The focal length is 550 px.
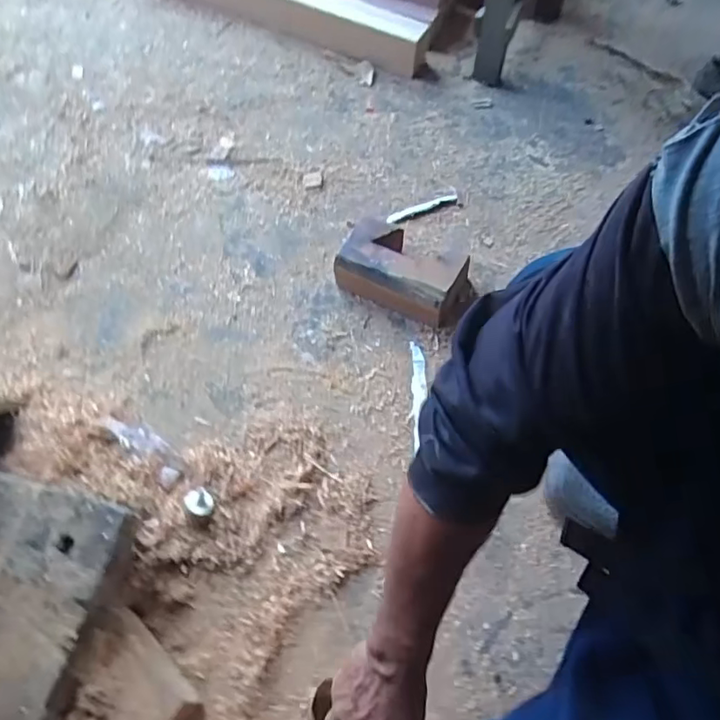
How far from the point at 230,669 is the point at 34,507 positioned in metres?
0.276

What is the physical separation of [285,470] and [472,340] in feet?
1.288

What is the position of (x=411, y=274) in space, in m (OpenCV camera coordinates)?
(0.073, -0.123, 0.786)

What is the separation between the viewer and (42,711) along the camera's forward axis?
503 mm

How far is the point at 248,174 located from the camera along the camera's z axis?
100.6 cm

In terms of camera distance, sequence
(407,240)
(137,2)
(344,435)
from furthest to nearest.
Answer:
(137,2) > (407,240) > (344,435)

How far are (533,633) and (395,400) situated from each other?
1.037 feet

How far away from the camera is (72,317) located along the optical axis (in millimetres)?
860

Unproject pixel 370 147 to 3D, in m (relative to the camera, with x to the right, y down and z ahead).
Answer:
(0.019, -0.392, 0.998)

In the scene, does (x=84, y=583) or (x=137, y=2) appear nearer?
(x=84, y=583)

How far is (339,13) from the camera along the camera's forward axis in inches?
44.40

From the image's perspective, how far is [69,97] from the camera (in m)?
1.118

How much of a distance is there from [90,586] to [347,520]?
29.1cm

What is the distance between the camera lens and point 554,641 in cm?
63.8

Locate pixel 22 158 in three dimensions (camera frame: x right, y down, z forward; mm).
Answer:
(-666, -399, 1040)

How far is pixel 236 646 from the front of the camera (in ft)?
2.051

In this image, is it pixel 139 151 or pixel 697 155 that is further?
pixel 139 151

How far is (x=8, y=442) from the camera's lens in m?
0.695

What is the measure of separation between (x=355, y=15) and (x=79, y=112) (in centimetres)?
60.7

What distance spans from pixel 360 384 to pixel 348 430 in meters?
0.070

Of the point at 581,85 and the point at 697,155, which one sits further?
the point at 581,85

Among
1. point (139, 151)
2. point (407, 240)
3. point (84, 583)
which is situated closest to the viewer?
point (84, 583)

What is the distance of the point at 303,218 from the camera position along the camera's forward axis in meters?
0.943
